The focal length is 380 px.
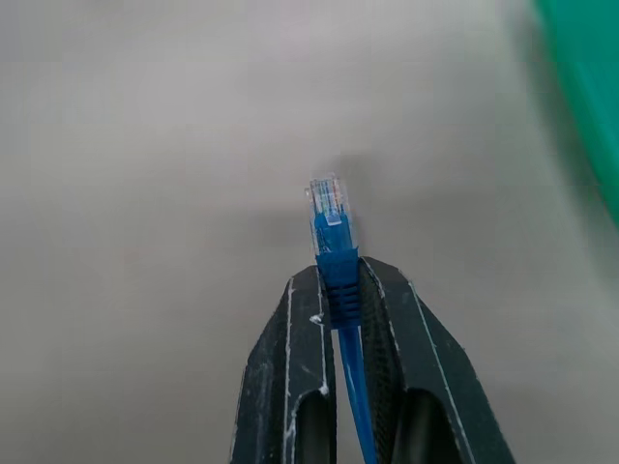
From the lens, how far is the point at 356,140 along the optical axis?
130 millimetres

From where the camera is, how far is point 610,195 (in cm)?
10.7

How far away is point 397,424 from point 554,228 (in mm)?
96

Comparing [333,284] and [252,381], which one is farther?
[333,284]

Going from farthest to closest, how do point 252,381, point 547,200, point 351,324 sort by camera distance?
point 547,200, point 351,324, point 252,381

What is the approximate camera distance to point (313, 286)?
0.080 metres

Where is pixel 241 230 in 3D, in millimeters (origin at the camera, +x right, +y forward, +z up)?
(-20, 119, 0)

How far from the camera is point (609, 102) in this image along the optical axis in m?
0.106

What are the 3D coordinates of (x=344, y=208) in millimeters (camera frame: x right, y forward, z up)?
(11, 102, 6)

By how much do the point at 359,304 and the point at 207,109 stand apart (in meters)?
0.089

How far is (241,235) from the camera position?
0.119m

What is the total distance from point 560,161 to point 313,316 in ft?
0.372

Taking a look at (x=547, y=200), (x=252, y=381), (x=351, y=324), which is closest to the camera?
(x=252, y=381)

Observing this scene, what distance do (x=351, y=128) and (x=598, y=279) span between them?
0.092 meters

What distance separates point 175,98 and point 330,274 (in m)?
0.089

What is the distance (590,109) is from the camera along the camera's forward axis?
0.360ft

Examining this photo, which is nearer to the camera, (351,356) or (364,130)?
(351,356)

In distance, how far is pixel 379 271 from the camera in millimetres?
84

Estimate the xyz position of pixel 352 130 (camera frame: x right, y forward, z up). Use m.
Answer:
(0.017, 0.132, 0.035)

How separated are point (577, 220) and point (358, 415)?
96 mm

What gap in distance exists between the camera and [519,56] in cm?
14.4

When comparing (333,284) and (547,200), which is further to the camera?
(547,200)

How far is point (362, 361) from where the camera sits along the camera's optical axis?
0.094 m
